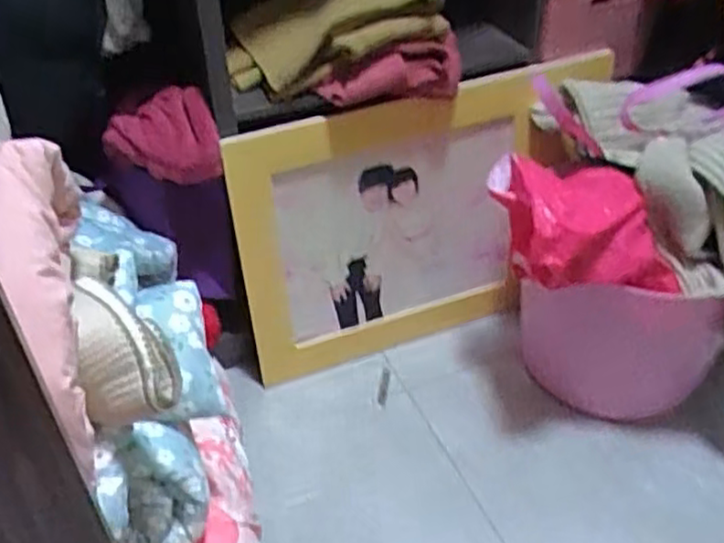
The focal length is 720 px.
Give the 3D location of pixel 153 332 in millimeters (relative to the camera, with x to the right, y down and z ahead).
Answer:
(-192, 56, 650)

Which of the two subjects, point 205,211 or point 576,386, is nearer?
point 205,211

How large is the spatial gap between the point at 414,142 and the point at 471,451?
0.590m

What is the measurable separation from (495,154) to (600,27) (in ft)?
0.966

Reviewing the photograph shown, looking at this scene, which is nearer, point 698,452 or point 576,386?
point 698,452

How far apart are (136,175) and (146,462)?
2.024 ft

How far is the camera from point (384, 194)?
53.28 inches

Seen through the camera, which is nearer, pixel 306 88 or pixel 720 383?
pixel 306 88

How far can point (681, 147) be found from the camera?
1141 millimetres

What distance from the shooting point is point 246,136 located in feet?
3.842

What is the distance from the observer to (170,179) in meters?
1.198

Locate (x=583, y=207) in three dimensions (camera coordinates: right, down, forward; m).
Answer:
(0.343, -0.099, 1.142)

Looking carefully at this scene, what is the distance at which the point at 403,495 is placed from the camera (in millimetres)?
1311

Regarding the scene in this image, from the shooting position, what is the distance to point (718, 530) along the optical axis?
4.109 feet

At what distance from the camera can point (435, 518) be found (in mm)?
1274

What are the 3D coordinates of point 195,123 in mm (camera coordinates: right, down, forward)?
(-285, -252, 1213)

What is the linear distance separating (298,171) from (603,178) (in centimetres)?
51.3

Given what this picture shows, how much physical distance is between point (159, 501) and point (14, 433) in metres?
0.293

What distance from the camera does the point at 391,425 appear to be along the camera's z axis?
1415 mm

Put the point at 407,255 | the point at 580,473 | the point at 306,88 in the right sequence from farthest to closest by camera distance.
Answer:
the point at 407,255, the point at 580,473, the point at 306,88

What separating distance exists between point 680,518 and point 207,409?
89.8 cm

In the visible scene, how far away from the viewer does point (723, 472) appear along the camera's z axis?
133.2cm

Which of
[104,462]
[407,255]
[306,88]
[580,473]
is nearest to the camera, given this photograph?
[104,462]
